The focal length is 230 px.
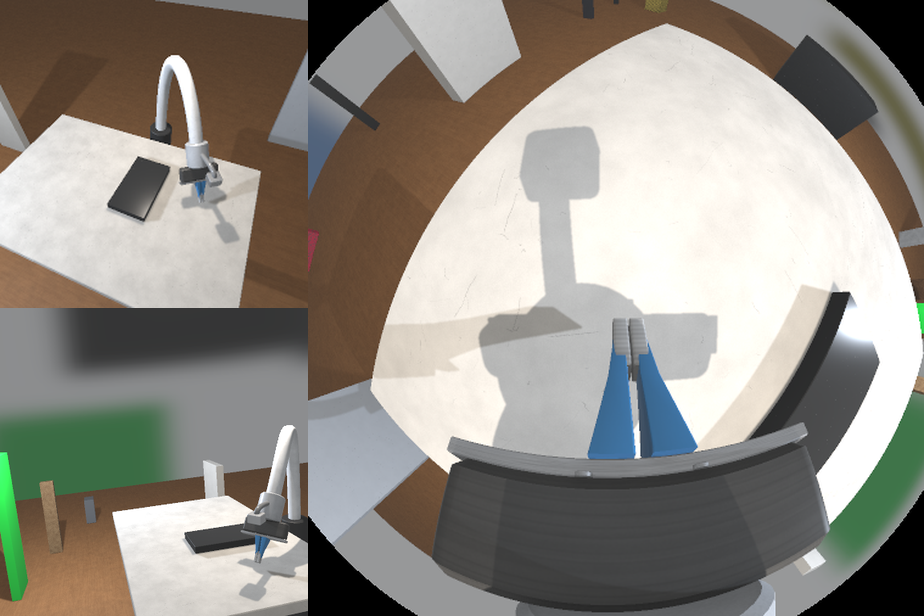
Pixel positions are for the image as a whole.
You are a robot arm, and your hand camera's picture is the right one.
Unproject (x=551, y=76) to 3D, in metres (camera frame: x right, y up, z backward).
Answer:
(-0.397, 1.464, -0.878)

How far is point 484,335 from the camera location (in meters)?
0.13

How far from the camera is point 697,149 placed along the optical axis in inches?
5.17

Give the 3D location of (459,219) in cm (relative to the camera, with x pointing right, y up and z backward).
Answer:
(-10.9, 6.1, -12.6)

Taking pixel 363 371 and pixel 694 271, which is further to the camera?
pixel 363 371

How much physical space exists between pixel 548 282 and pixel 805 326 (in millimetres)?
195

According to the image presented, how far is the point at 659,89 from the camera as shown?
127 mm

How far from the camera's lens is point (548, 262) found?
131 mm

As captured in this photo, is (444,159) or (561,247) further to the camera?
(444,159)

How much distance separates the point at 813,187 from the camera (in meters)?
0.14

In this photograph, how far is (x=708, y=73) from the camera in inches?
5.03

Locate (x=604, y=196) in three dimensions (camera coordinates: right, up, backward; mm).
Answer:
(-7, 69, -130)

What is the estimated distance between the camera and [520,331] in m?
0.13

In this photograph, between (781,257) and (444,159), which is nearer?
(781,257)

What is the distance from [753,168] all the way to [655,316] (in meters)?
0.14

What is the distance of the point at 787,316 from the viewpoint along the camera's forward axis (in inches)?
5.51

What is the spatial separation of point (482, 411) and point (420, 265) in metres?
0.12

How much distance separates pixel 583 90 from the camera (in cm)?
12.5

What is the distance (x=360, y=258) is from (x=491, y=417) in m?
1.90

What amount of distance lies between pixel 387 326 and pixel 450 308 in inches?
3.21

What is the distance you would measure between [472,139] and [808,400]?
160.2cm
